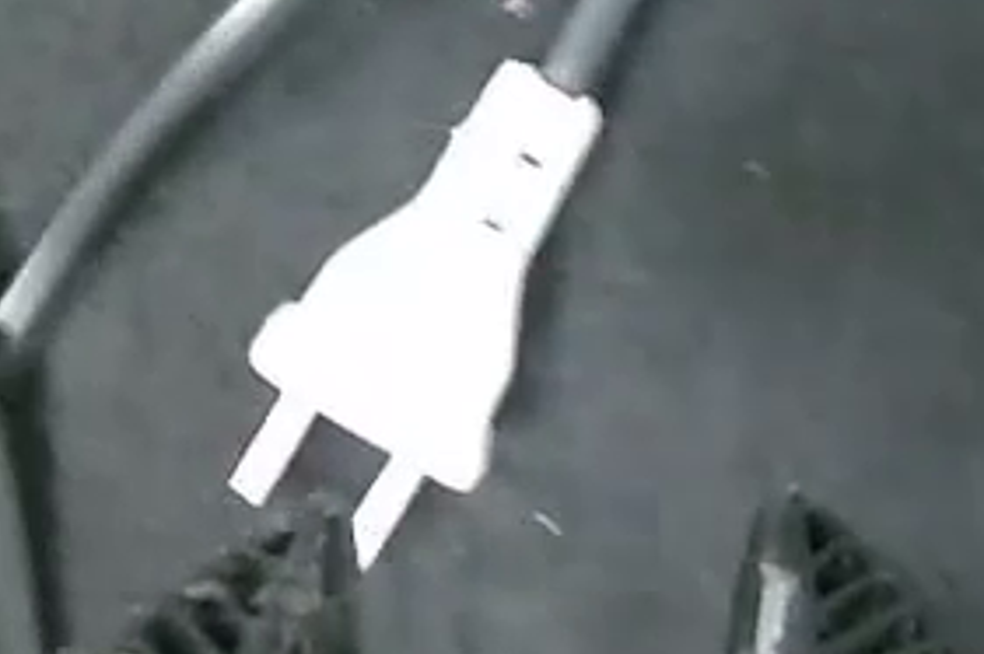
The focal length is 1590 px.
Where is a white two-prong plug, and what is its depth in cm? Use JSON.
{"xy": [400, 340], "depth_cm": 15.9}
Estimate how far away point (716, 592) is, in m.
0.172
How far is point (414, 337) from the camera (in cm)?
15.8
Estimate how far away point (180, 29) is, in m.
0.158
